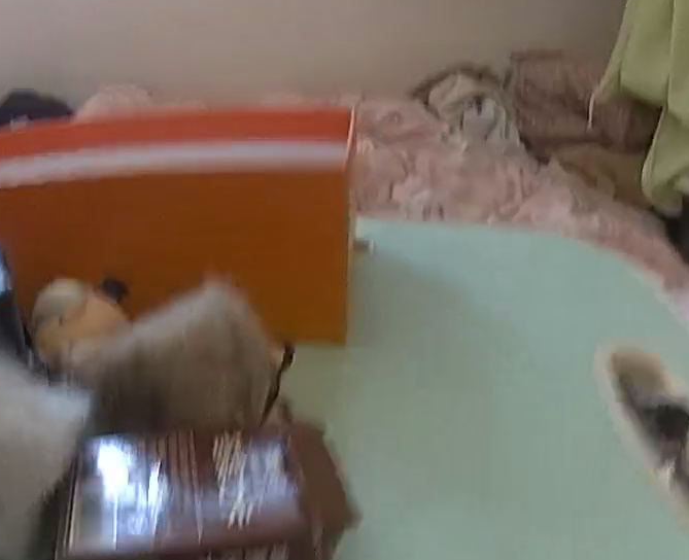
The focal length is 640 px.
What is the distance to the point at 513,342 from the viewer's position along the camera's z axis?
0.917 ft

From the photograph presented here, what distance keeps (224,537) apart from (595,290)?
0.277 m

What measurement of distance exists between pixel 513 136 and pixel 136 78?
0.888 meters

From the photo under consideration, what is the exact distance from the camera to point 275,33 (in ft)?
4.633

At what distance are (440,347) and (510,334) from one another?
0.132 feet

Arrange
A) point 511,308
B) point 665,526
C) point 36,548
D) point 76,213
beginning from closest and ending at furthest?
point 36,548 → point 665,526 → point 76,213 → point 511,308

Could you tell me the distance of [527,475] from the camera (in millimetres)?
201

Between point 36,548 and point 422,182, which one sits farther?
point 422,182

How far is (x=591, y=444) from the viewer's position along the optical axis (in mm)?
219

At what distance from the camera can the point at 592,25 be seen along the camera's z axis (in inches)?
52.40

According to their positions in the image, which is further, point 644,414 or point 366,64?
point 366,64

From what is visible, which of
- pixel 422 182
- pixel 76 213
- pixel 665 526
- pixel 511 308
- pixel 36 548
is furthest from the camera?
pixel 422 182

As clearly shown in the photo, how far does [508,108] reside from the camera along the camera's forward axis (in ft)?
4.193

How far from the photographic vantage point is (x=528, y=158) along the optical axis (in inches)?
49.42

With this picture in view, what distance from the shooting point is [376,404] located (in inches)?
9.00

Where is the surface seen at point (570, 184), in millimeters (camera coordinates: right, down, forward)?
(429, -195, 1128)

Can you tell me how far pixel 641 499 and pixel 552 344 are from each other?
9.9 cm

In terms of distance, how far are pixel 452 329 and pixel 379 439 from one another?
0.296 ft

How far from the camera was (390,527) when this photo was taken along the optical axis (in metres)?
0.173

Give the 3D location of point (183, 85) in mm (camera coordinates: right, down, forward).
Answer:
(-364, -490, 1458)

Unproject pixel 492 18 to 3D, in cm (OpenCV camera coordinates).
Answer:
(36.9, -62.2, 135.6)

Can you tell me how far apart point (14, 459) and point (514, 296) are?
0.846ft

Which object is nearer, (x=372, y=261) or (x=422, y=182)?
(x=372, y=261)
